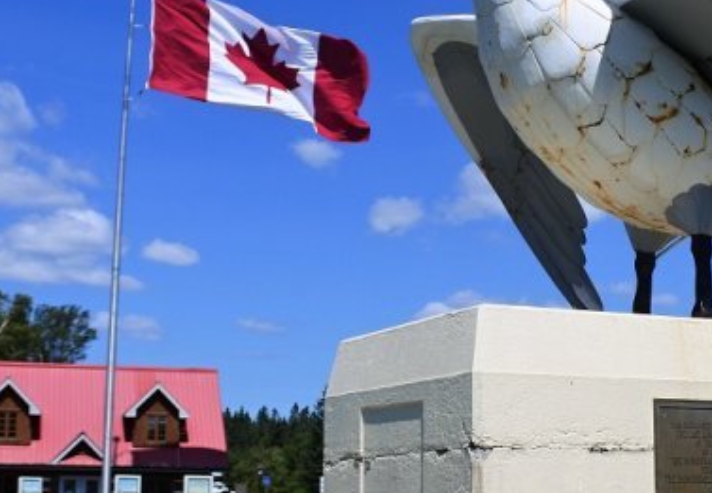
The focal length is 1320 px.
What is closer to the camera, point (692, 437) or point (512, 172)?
point (692, 437)

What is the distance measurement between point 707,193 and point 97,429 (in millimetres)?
36137

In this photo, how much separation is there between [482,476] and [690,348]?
1.89 meters

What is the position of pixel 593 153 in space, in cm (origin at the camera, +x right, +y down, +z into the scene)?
(166, -65, 913)

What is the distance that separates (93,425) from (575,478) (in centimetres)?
3648

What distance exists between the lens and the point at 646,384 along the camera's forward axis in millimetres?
8964

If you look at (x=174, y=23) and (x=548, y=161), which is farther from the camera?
(x=174, y=23)

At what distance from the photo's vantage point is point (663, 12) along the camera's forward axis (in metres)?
9.23

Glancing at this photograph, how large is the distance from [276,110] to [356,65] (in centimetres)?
122

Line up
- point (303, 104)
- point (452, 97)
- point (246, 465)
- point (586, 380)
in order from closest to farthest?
point (586, 380) → point (452, 97) → point (303, 104) → point (246, 465)

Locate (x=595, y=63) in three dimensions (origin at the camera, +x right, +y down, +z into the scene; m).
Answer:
(1.64, -1.26, 8.94)

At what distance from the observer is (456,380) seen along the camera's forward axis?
8.73m

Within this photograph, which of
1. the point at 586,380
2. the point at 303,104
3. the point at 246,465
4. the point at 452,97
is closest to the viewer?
the point at 586,380

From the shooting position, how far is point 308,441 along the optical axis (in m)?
79.3

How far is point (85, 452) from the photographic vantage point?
140ft

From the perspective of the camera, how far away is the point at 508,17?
29.5 ft

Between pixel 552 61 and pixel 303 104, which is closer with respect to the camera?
pixel 552 61

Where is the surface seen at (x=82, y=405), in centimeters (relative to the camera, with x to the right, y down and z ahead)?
(-878, 513, 4412)

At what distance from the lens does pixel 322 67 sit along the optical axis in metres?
17.8

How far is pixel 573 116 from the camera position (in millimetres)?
8994

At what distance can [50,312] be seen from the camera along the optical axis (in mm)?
74243

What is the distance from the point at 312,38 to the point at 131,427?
90.5 ft

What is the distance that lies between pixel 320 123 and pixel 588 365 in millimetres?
9307
